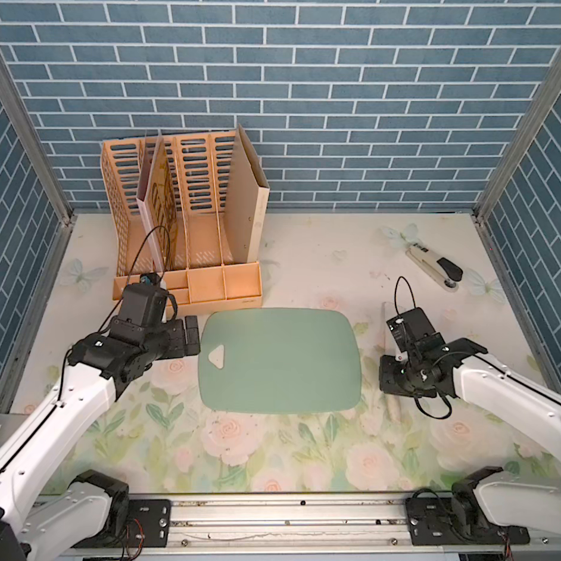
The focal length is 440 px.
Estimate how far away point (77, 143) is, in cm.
109.1
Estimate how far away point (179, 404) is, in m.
0.887
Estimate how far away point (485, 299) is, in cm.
107.3
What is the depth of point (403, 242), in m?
1.173
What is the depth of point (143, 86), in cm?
98.0
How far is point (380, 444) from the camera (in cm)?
84.4
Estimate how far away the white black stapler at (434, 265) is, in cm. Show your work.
Edges: (408, 247), (459, 283)
Actual size ≈ 14.9 cm
Size in pixels = √((459 - 408)² + (283 - 247)²) = 62 px
Distance from the camera = focal length · actual size / size in pixels = 440 · 14.9 / 62 = 105.7 cm
